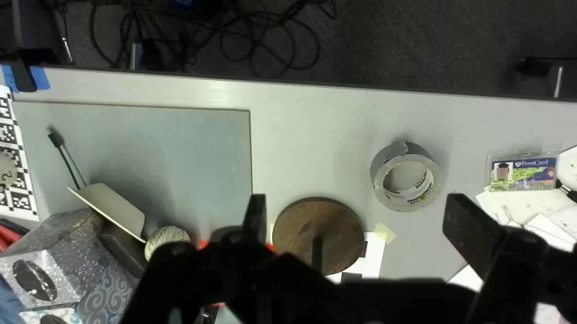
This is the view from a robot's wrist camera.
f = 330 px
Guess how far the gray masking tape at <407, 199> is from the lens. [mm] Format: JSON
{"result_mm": 536}
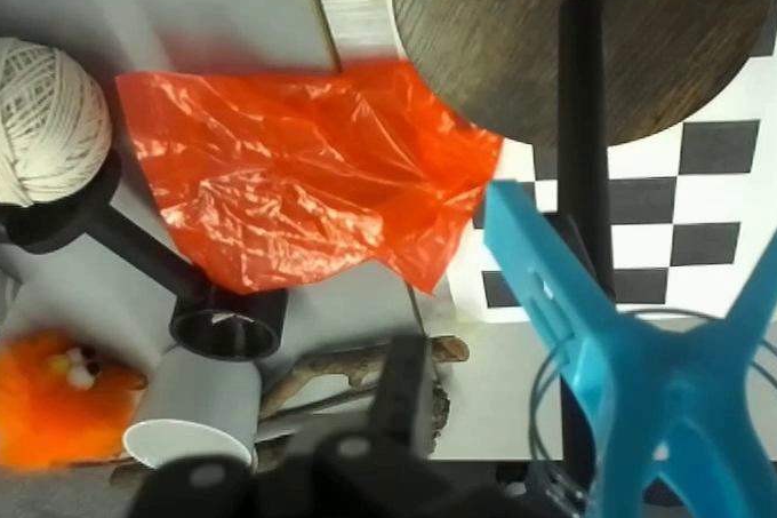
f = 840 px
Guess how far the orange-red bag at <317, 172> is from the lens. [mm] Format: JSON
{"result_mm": 451}
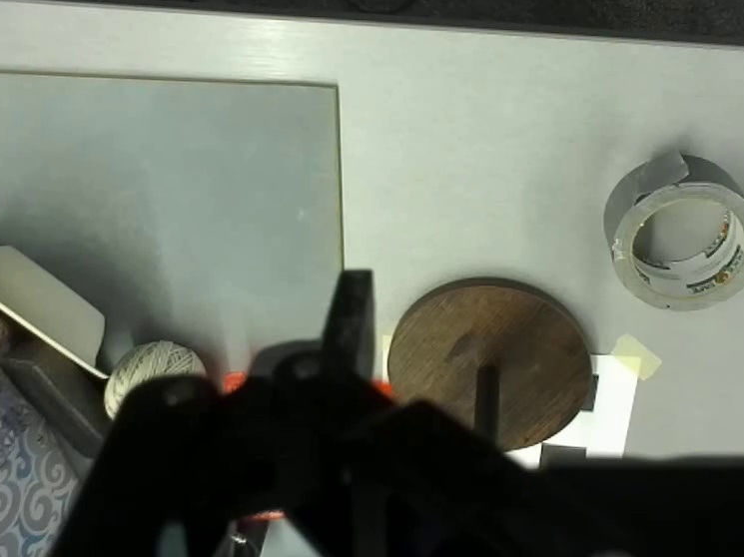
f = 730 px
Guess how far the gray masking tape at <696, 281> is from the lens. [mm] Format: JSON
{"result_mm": 533}
